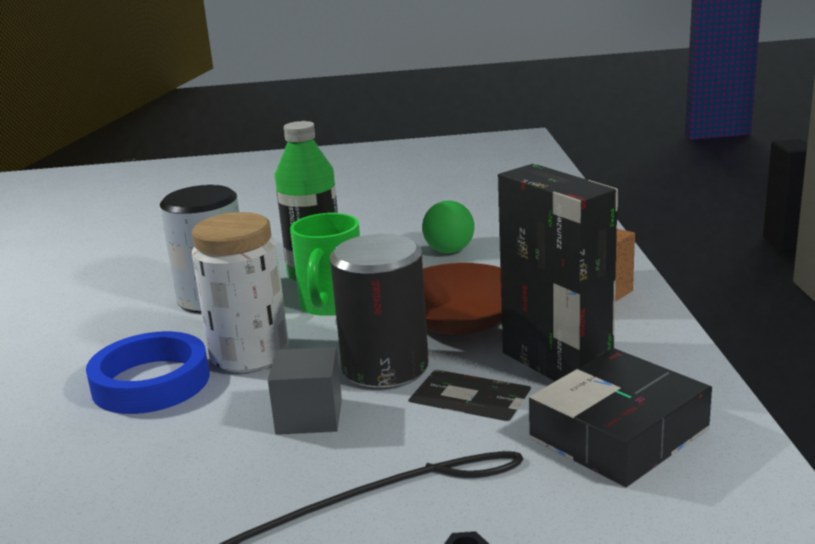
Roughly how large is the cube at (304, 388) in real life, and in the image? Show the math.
True size ~ 6.5 cm
Edge pixels: (302, 349), (307, 433)
Size in the image = sqrt((307 - 302)**2 + (433 - 349)**2) = 84 px
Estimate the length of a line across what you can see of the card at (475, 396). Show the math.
True size ~ 8.5 cm
Edge pixels: (419, 386), (520, 404)
Size in the image = sqrt((520 - 419)**2 + (404 - 386)**2) = 103 px
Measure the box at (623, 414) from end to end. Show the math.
True size ~ 10.0 cm
Edge pixels: (556, 380), (684, 445)
Size in the image = sqrt((684 - 556)**2 + (445 - 380)**2) = 144 px
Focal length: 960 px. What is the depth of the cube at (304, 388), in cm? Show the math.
Distance = focal length * true size / size in the image = 960 * 6.5 / 84 = 74.3 cm
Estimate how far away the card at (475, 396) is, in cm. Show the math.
Distance = focal length * true size / size in the image = 960 * 8.5 / 103 = 79.2 cm
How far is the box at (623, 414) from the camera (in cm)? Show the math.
Distance = focal length * true size / size in the image = 960 * 10.0 / 144 = 66.7 cm
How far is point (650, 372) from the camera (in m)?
0.71
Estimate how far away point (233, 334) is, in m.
0.80
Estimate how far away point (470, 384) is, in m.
0.78
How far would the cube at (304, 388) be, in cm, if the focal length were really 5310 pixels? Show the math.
Distance = focal length * true size / size in the image = 5310 * 6.5 / 84 = 410.9 cm
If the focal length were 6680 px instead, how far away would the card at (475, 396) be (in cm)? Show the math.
Distance = focal length * true size / size in the image = 6680 * 8.5 / 103 = 551.3 cm
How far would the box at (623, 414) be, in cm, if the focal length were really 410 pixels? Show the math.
Distance = focal length * true size / size in the image = 410 * 10.0 / 144 = 28.5 cm
